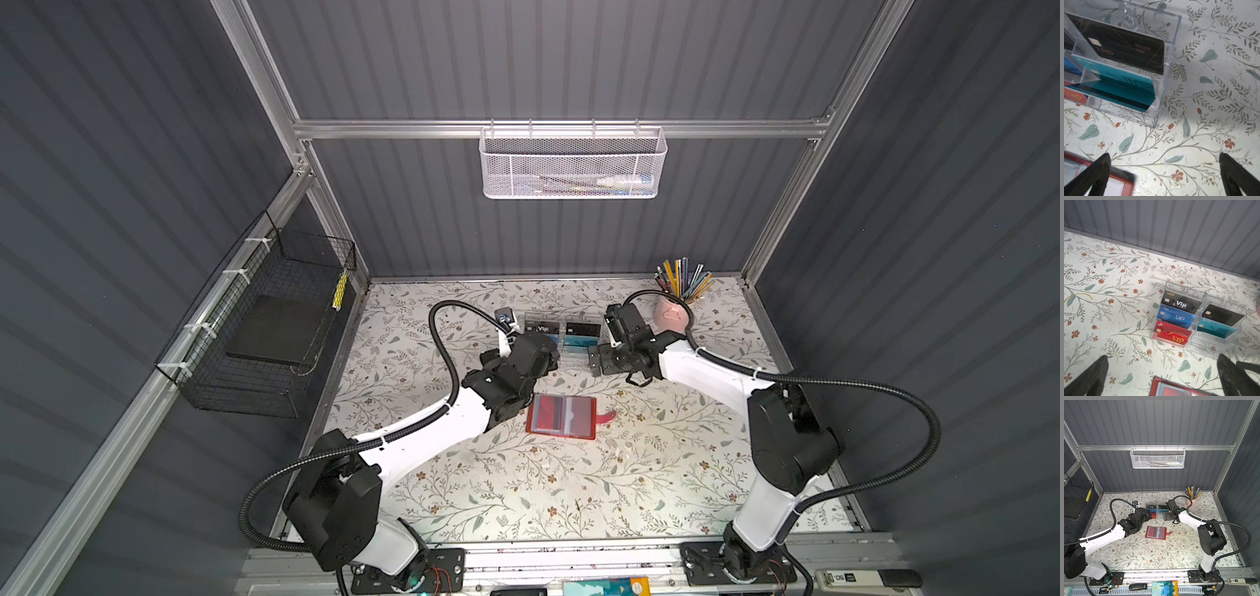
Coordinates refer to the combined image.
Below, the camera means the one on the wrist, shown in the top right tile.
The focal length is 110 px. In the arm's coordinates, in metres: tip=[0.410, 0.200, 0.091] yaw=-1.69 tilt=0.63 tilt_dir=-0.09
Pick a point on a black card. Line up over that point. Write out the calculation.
Black card: at (1130, 49)
Spot straight below the gripper: (1165, 139)
Gap right in the image ≈ -0.033 m
Gap up in the image ≈ 0.094 m
Image right, in the arm's axes = (cos(yaw), sin(yaw)) = (cos(-1.69), sin(-1.69)) = (-0.119, -0.993)
Image up, in the arm's axes = (-sin(yaw), cos(yaw)) = (0.993, -0.119)
Move = gap right · image right + gap up · image up = -0.033 · (-0.119, -0.993) + 0.094 · (0.993, -0.119) = (0.097, 0.022) m
New position = tip + move = (0.410, 0.200) + (0.097, 0.022) = (0.507, 0.222) m
Length of the move = √(0.097² + 0.022²) = 0.099 m
Lined up to begin with (within 0.02 m)? 0.099 ≥ 0.02, so no
